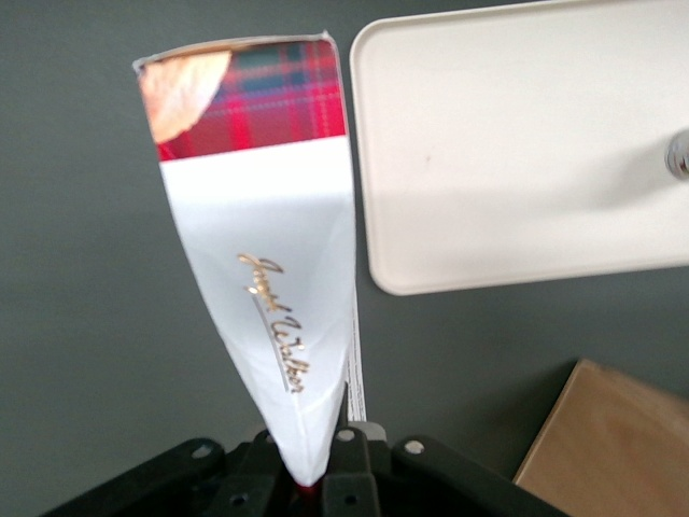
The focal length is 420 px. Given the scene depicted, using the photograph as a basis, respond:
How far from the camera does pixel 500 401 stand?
0.484 metres

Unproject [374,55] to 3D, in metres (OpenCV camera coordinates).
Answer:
(0.025, -0.199, 0.397)

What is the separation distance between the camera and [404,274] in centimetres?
44.6

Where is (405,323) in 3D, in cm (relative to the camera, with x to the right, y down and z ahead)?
(6.3, 6.5, 46.1)

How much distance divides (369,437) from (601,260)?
41.3 cm

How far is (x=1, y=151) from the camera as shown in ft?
1.352

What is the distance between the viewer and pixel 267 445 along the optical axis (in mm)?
113

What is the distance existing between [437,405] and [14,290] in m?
0.482

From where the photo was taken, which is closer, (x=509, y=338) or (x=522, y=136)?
(x=522, y=136)

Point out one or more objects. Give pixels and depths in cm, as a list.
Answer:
- tray (516, 152): 41.9 cm
- cabinet (608, 448): 38.9 cm

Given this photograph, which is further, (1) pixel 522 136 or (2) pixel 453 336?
(2) pixel 453 336

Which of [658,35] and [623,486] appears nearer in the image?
[623,486]

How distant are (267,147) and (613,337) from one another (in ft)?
1.624

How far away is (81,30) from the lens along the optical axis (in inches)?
15.31

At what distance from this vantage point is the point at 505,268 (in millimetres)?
447

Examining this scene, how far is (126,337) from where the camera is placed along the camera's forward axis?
459 mm

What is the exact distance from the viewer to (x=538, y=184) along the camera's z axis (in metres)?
0.427

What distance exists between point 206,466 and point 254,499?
0.081 ft
